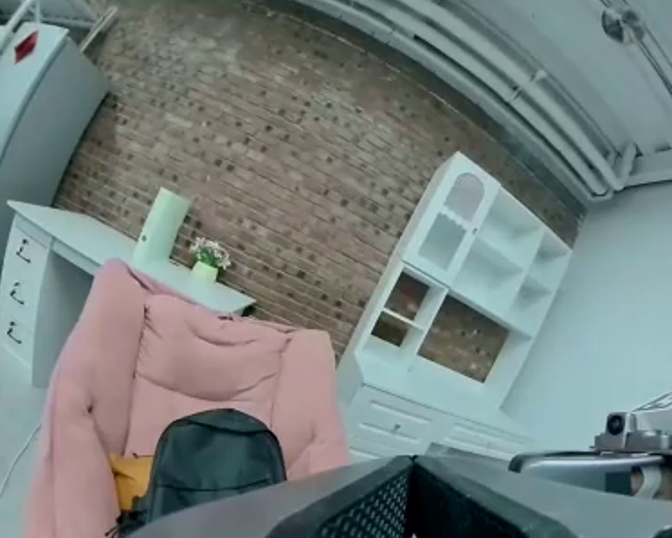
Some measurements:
Next, the distance between the point at (364, 96) and the point at (431, 96). Use m. Return JSON.

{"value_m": 0.43}

What is the range offset of the point at (373, 270) behind the point at (481, 209) in m? Return JSON.

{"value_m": 0.30}

So how far away from us is the point at (345, 366) in this picture in m? Return JSON.

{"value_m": 1.30}

Depth to the point at (364, 96), please. Use m. Return JSON.

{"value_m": 1.57}

Is the point at (577, 94) less than 3 m from the camera? Return JSON.

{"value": true}

Give me the range from the camera to the point at (431, 96). Use m. Return JSON.

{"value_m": 1.59}

